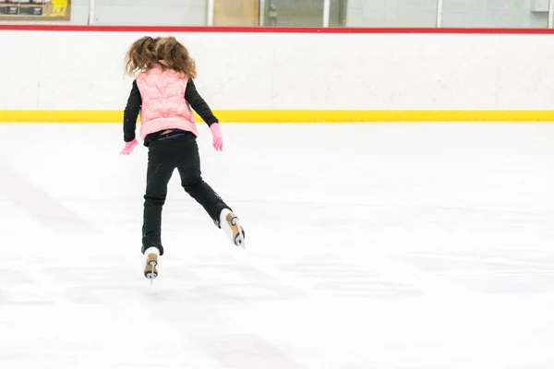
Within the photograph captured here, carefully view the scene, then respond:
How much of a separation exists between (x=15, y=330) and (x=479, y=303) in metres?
1.75

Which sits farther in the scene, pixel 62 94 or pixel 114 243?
pixel 62 94

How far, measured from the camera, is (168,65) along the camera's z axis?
26.2 ft

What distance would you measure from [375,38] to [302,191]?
318 inches

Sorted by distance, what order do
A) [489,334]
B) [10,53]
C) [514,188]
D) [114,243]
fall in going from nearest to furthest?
[489,334] → [114,243] → [514,188] → [10,53]

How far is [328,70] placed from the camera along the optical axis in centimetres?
2075

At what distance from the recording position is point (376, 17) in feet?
70.0

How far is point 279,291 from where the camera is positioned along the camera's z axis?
800cm

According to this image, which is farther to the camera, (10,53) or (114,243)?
(10,53)

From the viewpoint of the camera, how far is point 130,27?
20059 millimetres

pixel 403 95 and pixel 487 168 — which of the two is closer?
pixel 487 168

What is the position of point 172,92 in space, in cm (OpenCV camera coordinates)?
(-37, -32, 802)

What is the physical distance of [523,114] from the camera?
845 inches

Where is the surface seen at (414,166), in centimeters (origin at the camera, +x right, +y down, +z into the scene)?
(93, -12, 1541)

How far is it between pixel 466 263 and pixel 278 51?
37.7ft

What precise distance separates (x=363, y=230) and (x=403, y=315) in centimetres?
332

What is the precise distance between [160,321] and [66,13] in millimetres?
13397

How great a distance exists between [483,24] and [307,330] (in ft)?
49.2

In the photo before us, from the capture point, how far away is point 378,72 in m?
20.9

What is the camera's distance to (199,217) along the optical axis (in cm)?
1113

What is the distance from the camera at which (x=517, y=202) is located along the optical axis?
12.5 metres

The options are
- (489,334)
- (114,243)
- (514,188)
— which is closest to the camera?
(489,334)

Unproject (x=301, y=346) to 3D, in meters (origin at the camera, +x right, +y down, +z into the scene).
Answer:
(0.07, 0.46, 6.50)
